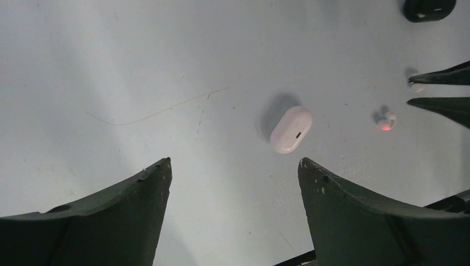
Query: Which way to the white charging case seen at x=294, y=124 from the tool tip, left or right?
Result: Easy: right.
Query: The white earbud seen at x=387, y=123 is on the left or the right of the end effector?
Result: Going by the photo, right.
Query: i need the depth for the white charging case
Result: Looks like 0.302 m.
Query: remaining fingertip advance to the white earbud seen at x=387, y=123?
Result: It's 0.162 m.
